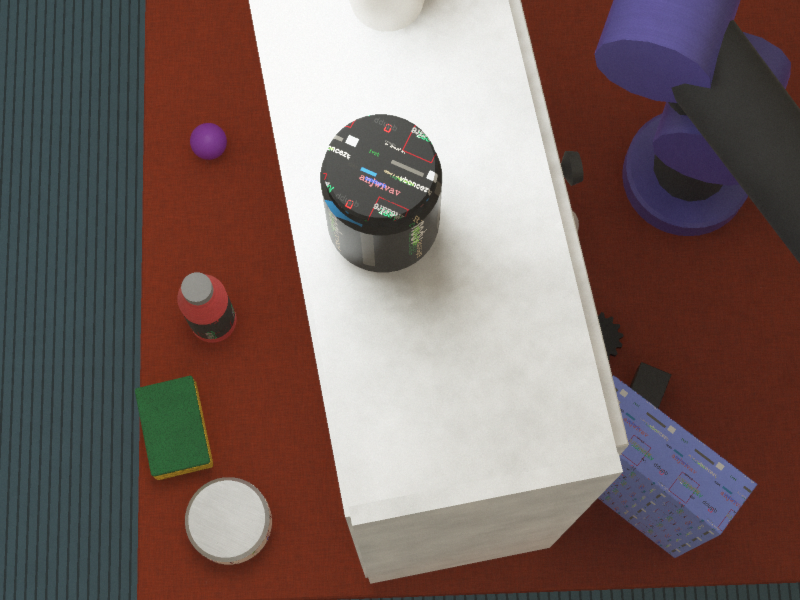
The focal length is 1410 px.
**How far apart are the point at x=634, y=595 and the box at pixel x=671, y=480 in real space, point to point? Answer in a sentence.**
In the real scene, the point at x=634, y=595 and the box at pixel x=671, y=480 are separated by 1.12 metres, point to point.

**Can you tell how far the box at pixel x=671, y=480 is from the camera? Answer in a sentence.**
Looking through the camera, the box at pixel x=671, y=480 is about 1.24 metres away.

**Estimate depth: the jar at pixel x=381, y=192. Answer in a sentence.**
The jar at pixel x=381, y=192 sits 0.89 metres from the camera.

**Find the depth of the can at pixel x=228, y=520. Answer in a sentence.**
From where the picture was taken, the can at pixel x=228, y=520 is about 1.41 metres away.

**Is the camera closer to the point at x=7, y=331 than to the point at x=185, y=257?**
no

